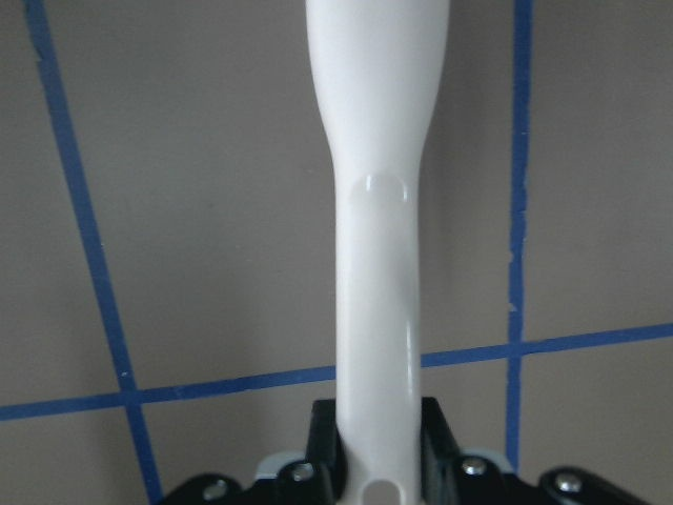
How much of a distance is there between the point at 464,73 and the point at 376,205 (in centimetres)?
15.9

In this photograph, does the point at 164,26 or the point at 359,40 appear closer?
the point at 359,40

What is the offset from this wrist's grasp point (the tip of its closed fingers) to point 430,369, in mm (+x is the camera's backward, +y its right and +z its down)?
(-148, 45, 16)

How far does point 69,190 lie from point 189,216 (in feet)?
0.20

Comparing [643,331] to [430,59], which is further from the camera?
[643,331]

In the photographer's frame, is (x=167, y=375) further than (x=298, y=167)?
Yes

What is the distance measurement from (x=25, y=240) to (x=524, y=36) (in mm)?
288

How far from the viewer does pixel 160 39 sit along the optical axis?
0.24 meters

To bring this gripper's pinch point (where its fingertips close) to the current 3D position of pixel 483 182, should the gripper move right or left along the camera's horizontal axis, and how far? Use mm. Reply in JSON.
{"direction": "right", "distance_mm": 69}

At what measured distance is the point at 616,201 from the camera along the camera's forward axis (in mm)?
287

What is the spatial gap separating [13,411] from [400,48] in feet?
1.00

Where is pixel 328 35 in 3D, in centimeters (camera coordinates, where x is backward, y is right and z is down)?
(-13.5, -0.4, -5.9)

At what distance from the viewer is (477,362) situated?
0.31 metres

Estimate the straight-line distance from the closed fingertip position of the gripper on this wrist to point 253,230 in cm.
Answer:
14.6

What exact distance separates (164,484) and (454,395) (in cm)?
19.7

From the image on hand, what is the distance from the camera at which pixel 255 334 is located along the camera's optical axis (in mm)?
290

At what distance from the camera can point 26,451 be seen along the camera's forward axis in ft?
0.98

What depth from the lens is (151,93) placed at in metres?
0.25

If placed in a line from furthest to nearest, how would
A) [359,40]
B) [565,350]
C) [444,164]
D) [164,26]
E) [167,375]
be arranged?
[565,350]
[167,375]
[444,164]
[164,26]
[359,40]

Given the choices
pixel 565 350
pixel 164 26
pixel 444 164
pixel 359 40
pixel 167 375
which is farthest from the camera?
pixel 565 350

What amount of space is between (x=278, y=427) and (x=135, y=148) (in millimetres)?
188

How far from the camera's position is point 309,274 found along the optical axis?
0.927ft

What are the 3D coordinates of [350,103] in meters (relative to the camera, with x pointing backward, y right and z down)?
(-0.134, 0.002, -0.040)

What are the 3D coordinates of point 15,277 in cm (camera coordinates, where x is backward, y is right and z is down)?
(-26.6, -18.0, 1.5)

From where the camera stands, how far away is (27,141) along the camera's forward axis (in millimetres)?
247

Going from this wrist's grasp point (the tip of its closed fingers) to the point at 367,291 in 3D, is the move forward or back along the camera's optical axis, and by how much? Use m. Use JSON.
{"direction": "back", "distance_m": 0.026}

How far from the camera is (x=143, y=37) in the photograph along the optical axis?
0.24 metres
